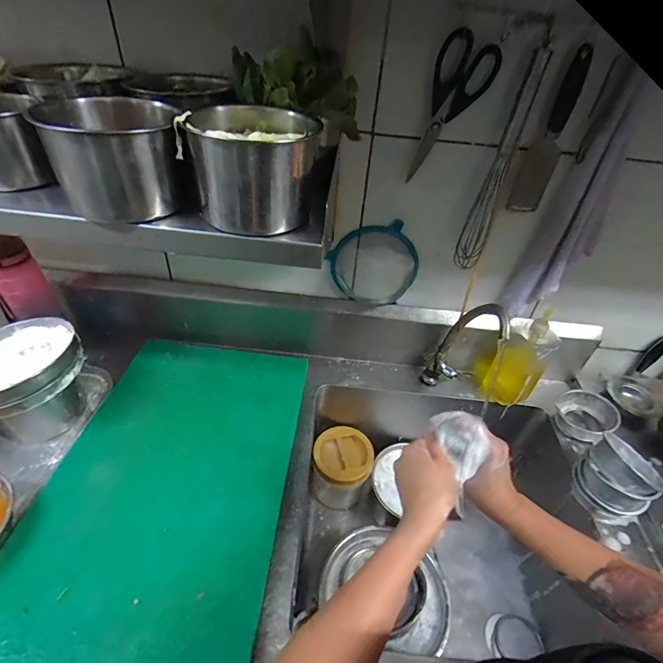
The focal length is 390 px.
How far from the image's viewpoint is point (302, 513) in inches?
25.39

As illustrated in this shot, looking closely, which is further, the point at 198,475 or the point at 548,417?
the point at 548,417

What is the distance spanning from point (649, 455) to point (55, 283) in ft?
4.076

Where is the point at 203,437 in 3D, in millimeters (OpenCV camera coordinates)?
(-231, 191, 698)

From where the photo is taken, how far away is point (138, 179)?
44.6cm

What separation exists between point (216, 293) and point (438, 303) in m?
0.495

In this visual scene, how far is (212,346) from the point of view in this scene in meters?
0.901

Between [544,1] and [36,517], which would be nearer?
[544,1]

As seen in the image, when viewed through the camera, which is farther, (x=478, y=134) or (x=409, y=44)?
(x=478, y=134)

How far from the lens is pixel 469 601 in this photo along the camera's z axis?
32.08 inches

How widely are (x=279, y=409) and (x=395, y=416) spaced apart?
0.979 ft

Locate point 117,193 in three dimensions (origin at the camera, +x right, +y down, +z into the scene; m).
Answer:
(-0.246, -0.158, 0.443)

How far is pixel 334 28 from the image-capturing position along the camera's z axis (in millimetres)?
541

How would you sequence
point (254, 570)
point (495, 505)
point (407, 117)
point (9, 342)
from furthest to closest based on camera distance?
point (9, 342), point (407, 117), point (254, 570), point (495, 505)

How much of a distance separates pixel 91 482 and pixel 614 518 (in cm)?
86.0

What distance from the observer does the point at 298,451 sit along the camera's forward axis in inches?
28.57

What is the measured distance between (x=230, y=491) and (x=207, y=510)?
0.042m

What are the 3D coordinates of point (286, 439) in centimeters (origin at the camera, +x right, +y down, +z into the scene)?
(-8.5, 20.3, 72.9)

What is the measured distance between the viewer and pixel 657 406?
795mm

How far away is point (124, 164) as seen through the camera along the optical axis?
0.433m

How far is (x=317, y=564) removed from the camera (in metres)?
0.851

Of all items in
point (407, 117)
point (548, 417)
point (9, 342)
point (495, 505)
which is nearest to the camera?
point (495, 505)

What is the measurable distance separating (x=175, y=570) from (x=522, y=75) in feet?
2.814
